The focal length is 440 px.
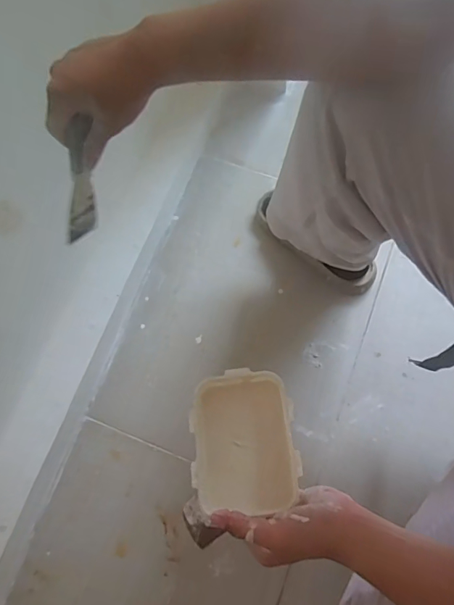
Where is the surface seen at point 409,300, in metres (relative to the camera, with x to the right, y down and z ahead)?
(0.341, -0.004, 0.806)

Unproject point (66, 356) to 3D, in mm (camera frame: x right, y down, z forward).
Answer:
(-274, 93, 763)

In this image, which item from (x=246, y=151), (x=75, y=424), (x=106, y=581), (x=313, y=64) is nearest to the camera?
(x=313, y=64)

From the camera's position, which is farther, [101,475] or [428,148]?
[101,475]

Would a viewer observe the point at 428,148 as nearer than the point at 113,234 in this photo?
Yes

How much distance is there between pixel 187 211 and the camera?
3.038 feet

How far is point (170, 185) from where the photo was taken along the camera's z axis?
0.91 metres

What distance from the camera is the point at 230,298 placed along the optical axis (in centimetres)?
86.2

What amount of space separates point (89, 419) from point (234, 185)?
54.8cm

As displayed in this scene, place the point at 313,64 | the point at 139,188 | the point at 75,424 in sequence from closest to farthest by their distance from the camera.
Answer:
the point at 313,64
the point at 75,424
the point at 139,188

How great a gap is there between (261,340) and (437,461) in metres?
0.36

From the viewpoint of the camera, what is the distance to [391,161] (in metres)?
0.40

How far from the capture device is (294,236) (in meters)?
0.73

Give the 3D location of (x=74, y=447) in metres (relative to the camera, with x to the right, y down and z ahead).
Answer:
(-0.263, 0.250, 0.767)

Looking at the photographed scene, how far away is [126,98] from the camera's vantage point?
42.0 cm

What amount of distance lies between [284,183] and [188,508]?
44.8 cm

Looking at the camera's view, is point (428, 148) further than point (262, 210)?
No

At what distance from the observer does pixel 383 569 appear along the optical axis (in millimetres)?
371

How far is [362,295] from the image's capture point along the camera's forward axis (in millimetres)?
825

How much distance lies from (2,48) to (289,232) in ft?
2.03

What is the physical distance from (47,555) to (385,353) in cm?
66.4

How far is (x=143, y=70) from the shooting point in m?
0.40

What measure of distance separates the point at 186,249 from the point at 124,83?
0.50 meters
